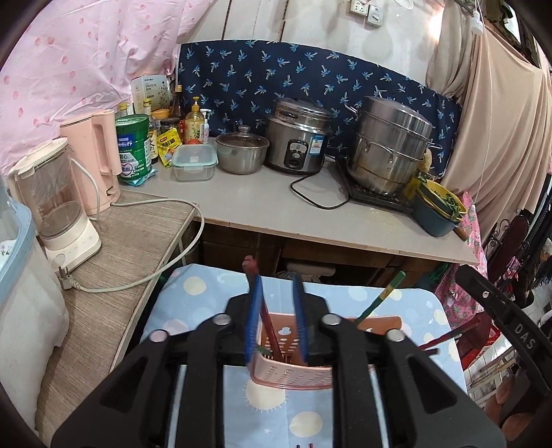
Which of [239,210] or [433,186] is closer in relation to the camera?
[239,210]

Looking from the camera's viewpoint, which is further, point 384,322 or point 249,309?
point 384,322

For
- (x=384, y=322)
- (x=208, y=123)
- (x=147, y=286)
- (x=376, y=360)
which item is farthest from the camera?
(x=208, y=123)

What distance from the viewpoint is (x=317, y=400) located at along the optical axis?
24.3 centimetres

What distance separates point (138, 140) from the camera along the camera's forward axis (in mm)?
477

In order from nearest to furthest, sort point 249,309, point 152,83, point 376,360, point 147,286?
1. point 376,360
2. point 249,309
3. point 147,286
4. point 152,83

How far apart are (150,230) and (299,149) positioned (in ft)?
1.724

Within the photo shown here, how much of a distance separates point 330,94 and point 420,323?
91.4 cm

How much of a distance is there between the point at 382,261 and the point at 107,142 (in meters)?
0.914

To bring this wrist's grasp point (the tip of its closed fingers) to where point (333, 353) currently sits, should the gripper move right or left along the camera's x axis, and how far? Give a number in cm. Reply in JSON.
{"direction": "right", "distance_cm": 2.0}

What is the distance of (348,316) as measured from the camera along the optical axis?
1.253ft

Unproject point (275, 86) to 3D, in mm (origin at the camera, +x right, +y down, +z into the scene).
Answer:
(-7, -606, 797)

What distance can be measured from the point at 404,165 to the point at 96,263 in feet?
2.841

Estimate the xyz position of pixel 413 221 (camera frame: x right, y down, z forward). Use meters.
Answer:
(0.518, -0.009, 0.689)

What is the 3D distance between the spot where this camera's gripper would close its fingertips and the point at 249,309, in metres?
0.045

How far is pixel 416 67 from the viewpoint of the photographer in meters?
0.711

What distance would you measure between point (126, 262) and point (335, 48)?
1.151 meters

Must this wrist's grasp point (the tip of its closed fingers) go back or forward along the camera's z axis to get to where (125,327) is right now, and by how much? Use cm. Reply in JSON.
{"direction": "forward", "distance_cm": 9.5}

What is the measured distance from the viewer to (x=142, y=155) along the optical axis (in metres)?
0.516

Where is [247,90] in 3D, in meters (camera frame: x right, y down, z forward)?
(-0.134, -0.608, 0.823)

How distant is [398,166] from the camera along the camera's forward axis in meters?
0.593

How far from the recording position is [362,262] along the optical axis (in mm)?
723

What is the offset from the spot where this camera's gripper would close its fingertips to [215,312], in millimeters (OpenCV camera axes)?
(-112, 127, 222)

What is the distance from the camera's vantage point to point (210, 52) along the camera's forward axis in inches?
27.28

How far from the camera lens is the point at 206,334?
0.069m

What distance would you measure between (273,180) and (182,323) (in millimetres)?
533

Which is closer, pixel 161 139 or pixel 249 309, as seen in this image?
pixel 249 309
